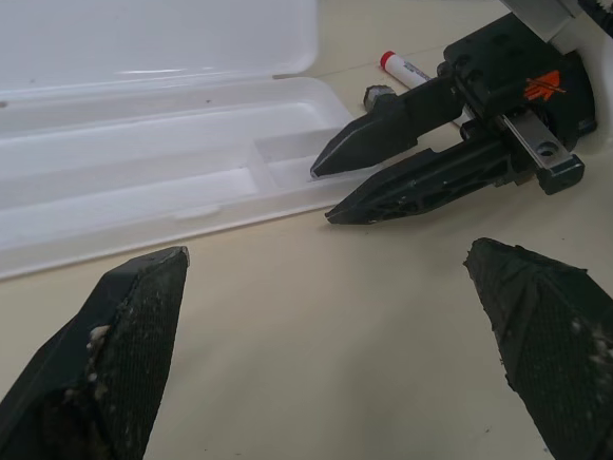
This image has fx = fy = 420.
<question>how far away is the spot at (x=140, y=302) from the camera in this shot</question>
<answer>The camera is 7.2 cm from the spot at (x=140, y=302).</answer>
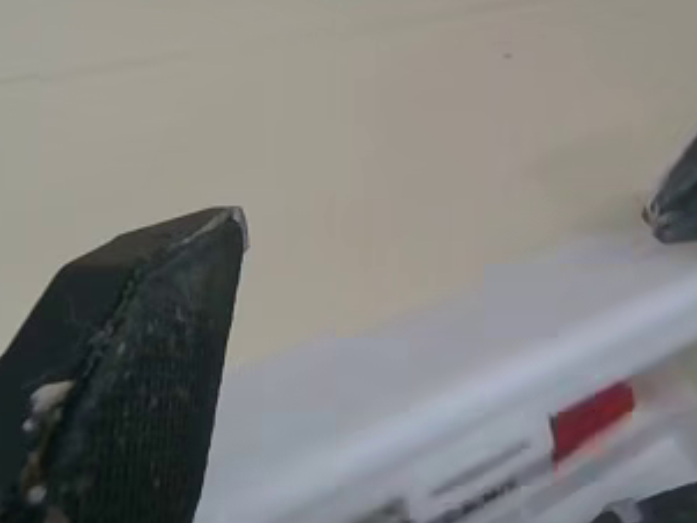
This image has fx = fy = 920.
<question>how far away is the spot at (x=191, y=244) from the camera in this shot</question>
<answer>The camera is 9.2 cm from the spot at (x=191, y=244).</answer>
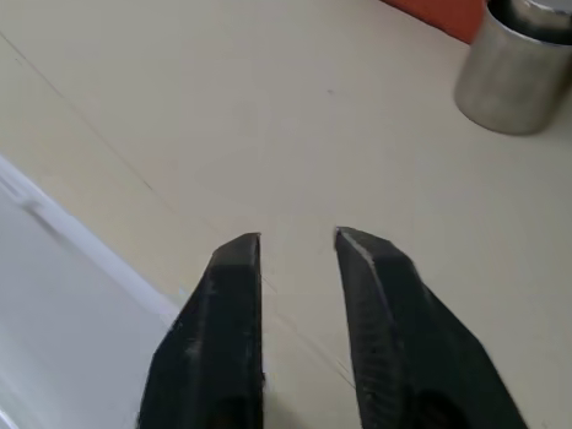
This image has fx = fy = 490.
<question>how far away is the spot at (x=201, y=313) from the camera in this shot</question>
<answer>The camera is 7.0 cm from the spot at (x=201, y=313).</answer>
